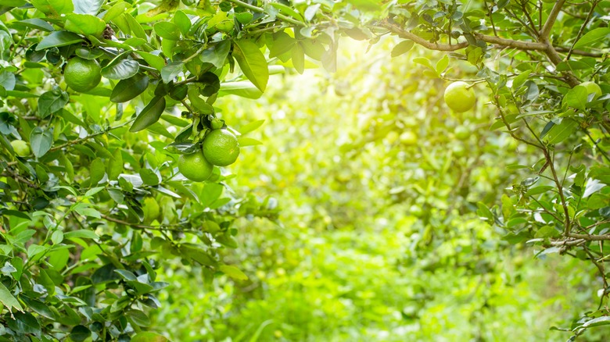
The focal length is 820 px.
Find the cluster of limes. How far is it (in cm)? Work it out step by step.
Pixel: (209, 155)
Edge pixels: (183, 175), (236, 137)
Size in the image = sqrt((236 - 183)^2 + (175 - 137)^2) = 65 px
Actual size: about 8.0 cm
Distance from the camera = focal length * actual size / size in the image = 820 * 8.0 / 65 = 100.9 cm
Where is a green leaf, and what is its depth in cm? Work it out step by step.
Pixel: (252, 62)
Edge pixels: (238, 40), (265, 87)
Size in the image = sqrt((265 - 238)^2 + (87 - 40)^2) = 54 px
Actual size: about 6.4 cm
Distance from the camera = focal length * actual size / size in the image = 820 * 6.4 / 54 = 97.2 cm
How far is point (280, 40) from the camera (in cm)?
99.1
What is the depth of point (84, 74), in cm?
97.4
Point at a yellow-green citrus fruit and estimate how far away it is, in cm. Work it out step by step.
Pixel: (220, 147)
Edge pixels: (208, 133), (233, 162)
Size in the image = sqrt((233 - 208)^2 + (162 - 133)^2) = 38 px
Actual size: about 4.7 cm
Distance from the camera = focal length * actual size / size in the image = 820 * 4.7 / 38 = 101.4 cm
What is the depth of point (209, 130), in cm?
100.8
